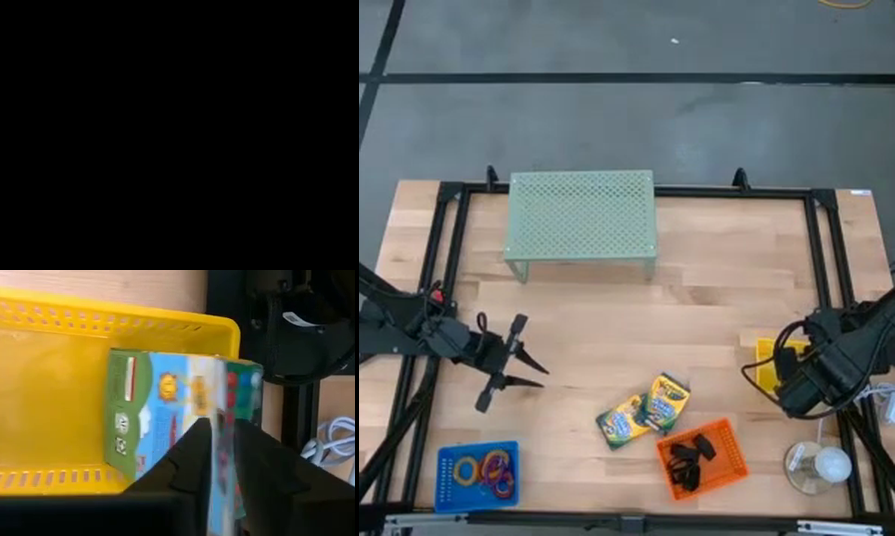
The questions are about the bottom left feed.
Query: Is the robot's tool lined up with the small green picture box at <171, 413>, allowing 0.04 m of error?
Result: Yes.
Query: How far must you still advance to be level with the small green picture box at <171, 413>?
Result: 2 cm.
